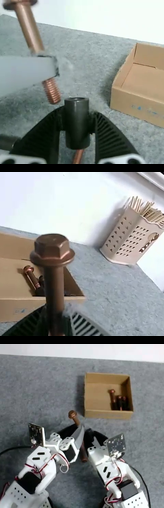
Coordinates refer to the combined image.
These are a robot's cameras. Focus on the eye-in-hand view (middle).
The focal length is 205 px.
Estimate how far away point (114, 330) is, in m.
0.402
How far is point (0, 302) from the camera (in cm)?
25.0
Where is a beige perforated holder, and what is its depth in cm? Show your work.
Position in the image: (131, 236)
Edge pixels: (117, 262), (145, 219)
Apparent size = √((145 − 117)² + (262 − 219)²) = 51 px
True size ≈ 15.3 cm
Depth = focal length × true size ÷ apparent size = 205 × 15.3 ÷ 51 = 61.5 cm
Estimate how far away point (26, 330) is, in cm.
10.6
